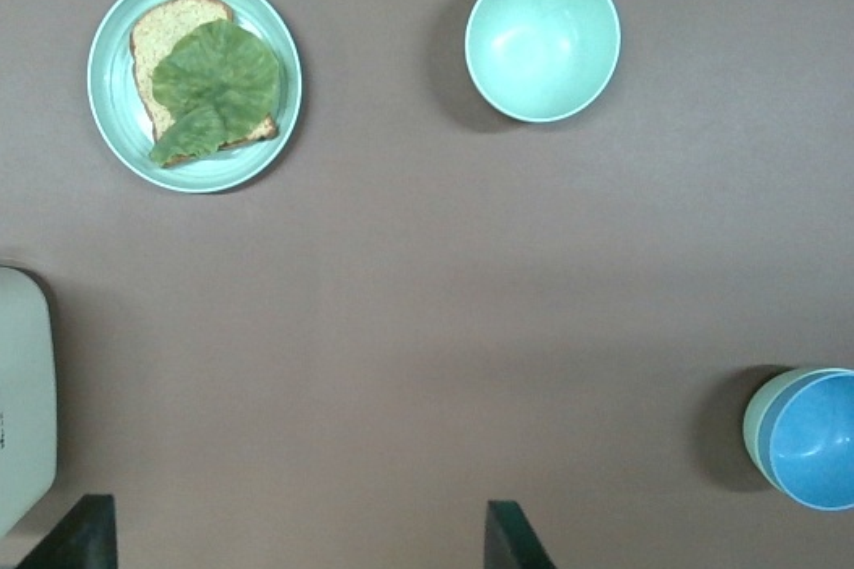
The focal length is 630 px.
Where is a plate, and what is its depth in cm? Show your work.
Position in the image: (120, 119)
Edges: (88, 81), (300, 81)
Apparent span = 300 − 88 = 212 px
Physical span ≈ 19.7 cm
Distance from the camera = focal length × physical span / apparent span = 630 × 19.7 / 212 = 58.5 cm
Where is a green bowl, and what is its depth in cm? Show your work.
Position in the image: (542, 31)
Edges: (465, 40), (619, 40)
Apparent span = 619 − 465 = 154 px
Physical span ≈ 13.5 cm
Distance from the camera = focal length × physical span / apparent span = 630 × 13.5 / 154 = 55.2 cm
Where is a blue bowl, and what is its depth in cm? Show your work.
Position in the image: (798, 428)
Edges: (798, 372), (798, 501)
Apparent span = 501 − 372 = 129 px
Physical span ≈ 12.7 cm
Distance from the camera = focal length × physical span / apparent span = 630 × 12.7 / 129 = 62.0 cm
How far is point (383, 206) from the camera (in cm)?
61.9
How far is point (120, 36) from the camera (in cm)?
58.2
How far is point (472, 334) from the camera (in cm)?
63.9
